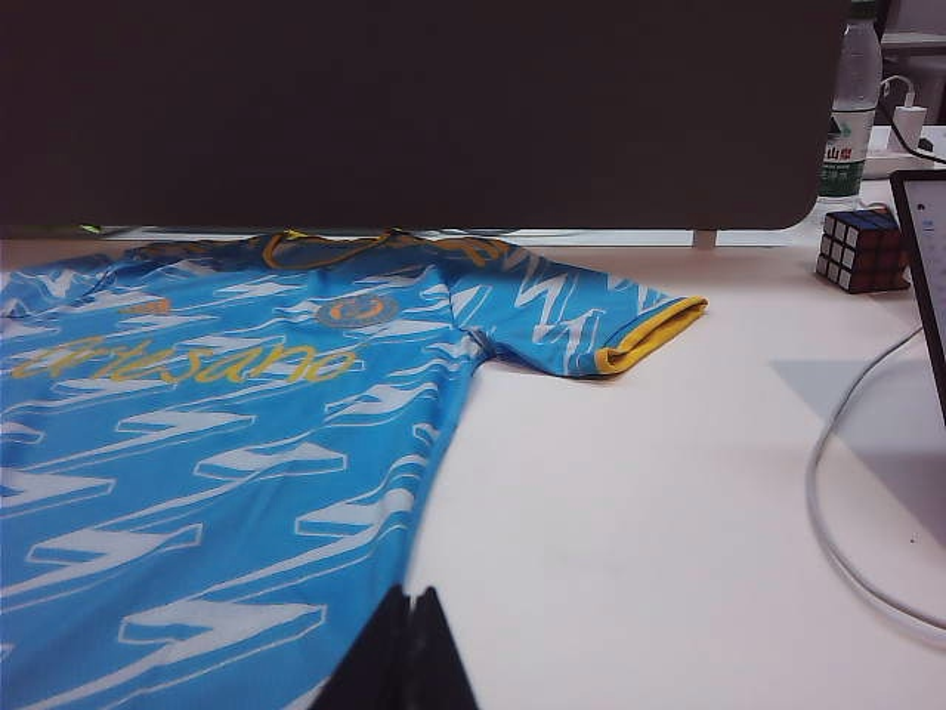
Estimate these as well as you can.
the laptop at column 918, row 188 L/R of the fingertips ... right
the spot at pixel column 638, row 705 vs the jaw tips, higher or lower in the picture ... lower
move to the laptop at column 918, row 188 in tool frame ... 9.9 inches to the right / 1.5 inches down / 12.6 inches forward
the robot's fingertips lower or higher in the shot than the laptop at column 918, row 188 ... lower
